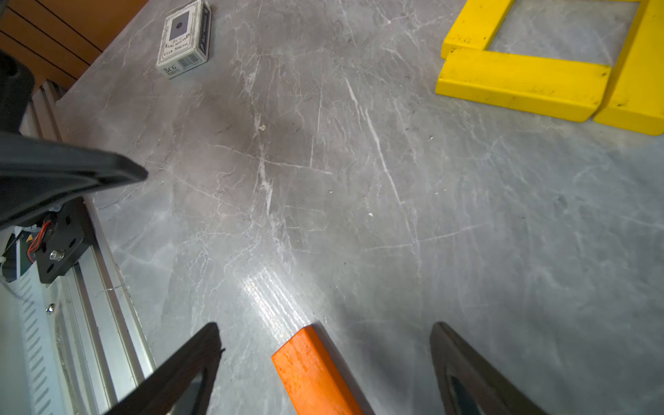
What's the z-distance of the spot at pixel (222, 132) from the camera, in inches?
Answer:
Around 9.7in.
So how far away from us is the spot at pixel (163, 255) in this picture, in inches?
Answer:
Looks like 8.8in.
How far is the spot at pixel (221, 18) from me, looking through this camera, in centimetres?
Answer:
About 31.5cm from the camera.
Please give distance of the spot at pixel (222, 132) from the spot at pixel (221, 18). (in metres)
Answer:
0.179m or so.
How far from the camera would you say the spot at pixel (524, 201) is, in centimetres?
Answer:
14.4cm.
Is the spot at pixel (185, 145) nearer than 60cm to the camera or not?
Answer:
yes
